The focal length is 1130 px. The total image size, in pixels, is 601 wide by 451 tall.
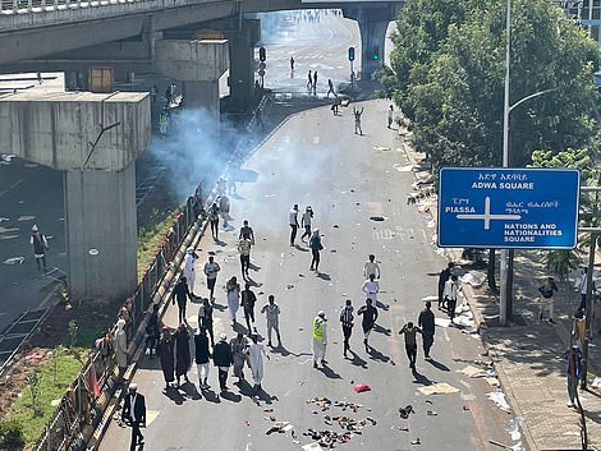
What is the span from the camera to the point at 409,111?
4440 centimetres

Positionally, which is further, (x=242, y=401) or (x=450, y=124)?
(x=450, y=124)

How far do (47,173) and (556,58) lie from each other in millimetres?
24432

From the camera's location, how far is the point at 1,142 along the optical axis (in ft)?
85.0

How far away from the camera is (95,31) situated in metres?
39.0

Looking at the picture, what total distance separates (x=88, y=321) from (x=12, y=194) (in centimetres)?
1760

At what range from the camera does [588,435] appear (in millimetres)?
18478

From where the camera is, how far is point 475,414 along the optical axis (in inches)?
775

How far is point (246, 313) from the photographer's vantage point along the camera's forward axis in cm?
2452

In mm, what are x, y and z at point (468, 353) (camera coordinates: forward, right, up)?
(23290, 3455, -2627)

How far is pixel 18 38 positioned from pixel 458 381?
55.7ft

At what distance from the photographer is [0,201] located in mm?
40100

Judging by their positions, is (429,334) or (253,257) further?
(253,257)

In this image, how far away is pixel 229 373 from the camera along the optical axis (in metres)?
21.7

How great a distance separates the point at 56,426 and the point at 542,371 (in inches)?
385

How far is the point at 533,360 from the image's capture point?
2258 cm

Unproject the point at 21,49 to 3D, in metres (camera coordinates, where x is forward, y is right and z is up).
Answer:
(31.87, -7.90, 4.99)

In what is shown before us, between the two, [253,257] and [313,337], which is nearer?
[313,337]

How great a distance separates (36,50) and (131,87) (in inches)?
1086

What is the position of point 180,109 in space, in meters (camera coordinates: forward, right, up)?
(56.15, -5.95, 5.79)

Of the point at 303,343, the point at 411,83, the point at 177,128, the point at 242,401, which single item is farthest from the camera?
the point at 177,128

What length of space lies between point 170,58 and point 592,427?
32302 millimetres

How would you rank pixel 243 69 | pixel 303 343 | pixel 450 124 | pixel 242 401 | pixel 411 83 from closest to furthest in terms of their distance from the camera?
1. pixel 242 401
2. pixel 303 343
3. pixel 450 124
4. pixel 411 83
5. pixel 243 69
